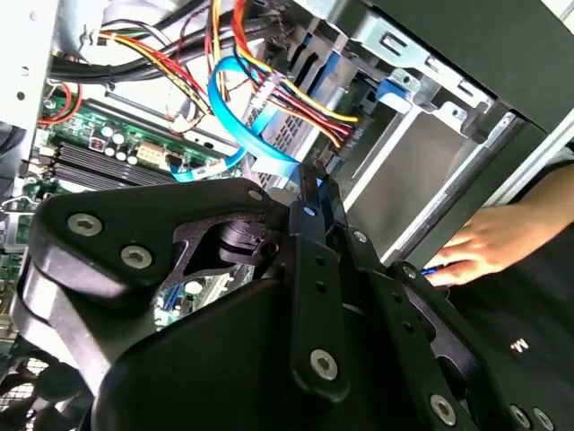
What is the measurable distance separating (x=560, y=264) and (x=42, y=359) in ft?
2.479

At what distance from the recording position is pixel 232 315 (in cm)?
7.5

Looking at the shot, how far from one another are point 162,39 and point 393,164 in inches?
7.54

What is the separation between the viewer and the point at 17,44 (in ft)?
0.402

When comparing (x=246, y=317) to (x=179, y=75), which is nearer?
(x=246, y=317)

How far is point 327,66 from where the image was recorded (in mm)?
200

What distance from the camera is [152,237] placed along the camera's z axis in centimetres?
7.7

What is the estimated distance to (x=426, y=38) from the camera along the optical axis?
0.141m

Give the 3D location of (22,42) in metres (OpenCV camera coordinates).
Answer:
(-0.092, -0.060, 0.123)

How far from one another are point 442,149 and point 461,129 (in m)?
0.042

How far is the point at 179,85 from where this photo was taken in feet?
0.726

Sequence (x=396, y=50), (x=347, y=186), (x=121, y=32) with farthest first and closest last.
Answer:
(x=121, y=32), (x=347, y=186), (x=396, y=50)

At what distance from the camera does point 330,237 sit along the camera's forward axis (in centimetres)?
13.2

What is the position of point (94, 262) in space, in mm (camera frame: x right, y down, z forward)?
(-35, 9, 65)

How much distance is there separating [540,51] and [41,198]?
1.186 feet

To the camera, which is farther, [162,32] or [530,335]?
[530,335]

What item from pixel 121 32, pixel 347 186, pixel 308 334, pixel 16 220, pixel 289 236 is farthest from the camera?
pixel 16 220

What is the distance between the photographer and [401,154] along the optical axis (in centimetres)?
26.8

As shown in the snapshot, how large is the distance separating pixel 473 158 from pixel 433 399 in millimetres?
155

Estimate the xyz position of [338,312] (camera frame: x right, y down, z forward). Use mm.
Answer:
(12, 22, 79)

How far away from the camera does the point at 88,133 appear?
0.286m

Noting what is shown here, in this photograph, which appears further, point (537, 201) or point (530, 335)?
point (530, 335)
